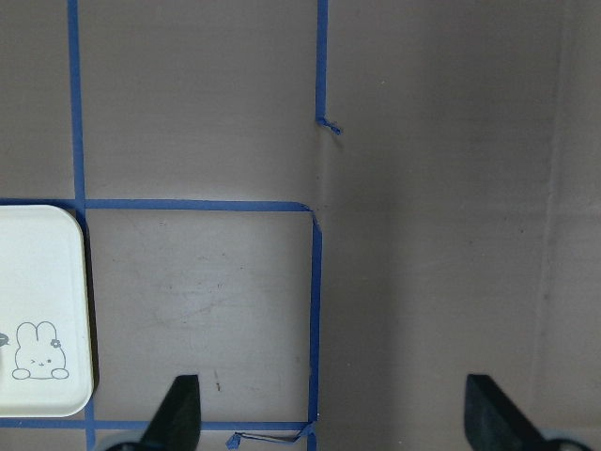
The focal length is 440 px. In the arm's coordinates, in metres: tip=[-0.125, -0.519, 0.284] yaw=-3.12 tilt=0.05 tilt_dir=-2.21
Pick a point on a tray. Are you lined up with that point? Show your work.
Tray: at (43, 282)
Going straight down, the gripper lands at: (309, 261)
Gap right in the image ≈ -0.272 m
Gap up in the image ≈ -0.015 m
Image right, in the arm's axes = (cos(yaw), sin(yaw)) = (cos(-3.12), sin(-3.12)) = (-1.000, -0.022)
Image up, in the arm's axes = (-sin(yaw), cos(yaw)) = (0.022, -1.000)
Move = gap right × image right + gap up × image up = -0.272 × (-1.000, -0.022) + (-0.015) × (0.022, -1.000) = (0.272, 0.021) m
New position = tip + move = (-0.125, -0.519) + (0.272, 0.021) = (0.147, -0.498) m
Distance to move = √(0.272² + 0.021²) = 0.273 m
Lined up (within 0.02 m)? 0.273 ≥ 0.02, so no
